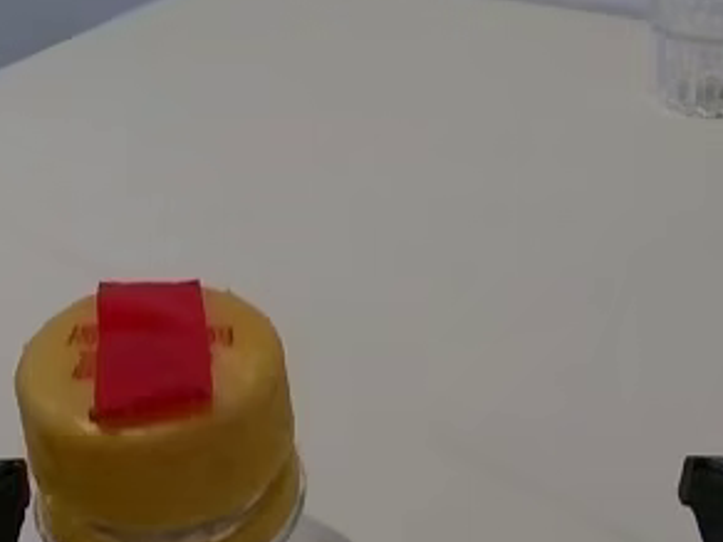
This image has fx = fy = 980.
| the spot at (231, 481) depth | 9.1 centimetres |
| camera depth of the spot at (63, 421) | 8.7 centimetres |
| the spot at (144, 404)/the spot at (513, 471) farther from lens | the spot at (513, 471) |
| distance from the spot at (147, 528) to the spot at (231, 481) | 1.0 centimetres |
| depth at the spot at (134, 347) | 9.3 centimetres |
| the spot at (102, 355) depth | 9.2 centimetres |
